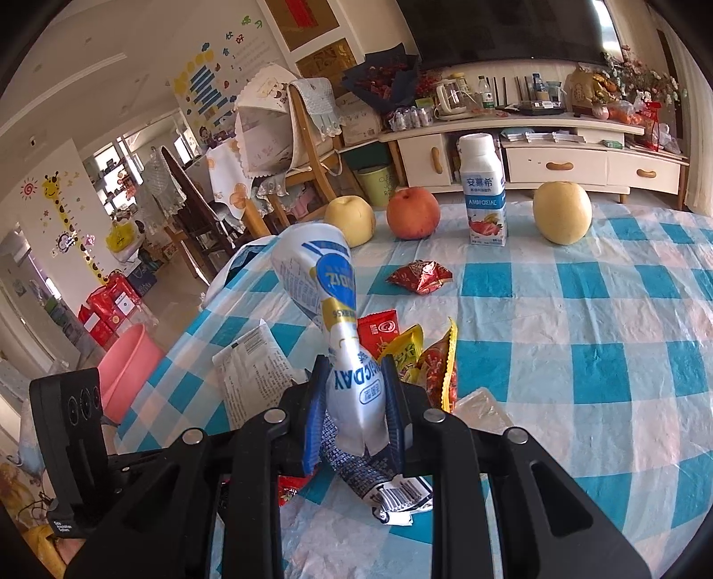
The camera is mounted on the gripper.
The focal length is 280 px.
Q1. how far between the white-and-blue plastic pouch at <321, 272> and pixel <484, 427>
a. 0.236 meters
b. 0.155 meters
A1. b

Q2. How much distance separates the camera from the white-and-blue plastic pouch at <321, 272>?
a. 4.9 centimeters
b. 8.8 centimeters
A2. b

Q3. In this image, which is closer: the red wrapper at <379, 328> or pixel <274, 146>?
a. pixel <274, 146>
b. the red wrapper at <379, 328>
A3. b

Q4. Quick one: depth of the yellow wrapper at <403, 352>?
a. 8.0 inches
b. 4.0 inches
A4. a

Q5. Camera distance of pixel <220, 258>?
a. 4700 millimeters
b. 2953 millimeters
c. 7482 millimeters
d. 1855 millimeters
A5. d

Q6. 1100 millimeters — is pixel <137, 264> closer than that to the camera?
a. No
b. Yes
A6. a

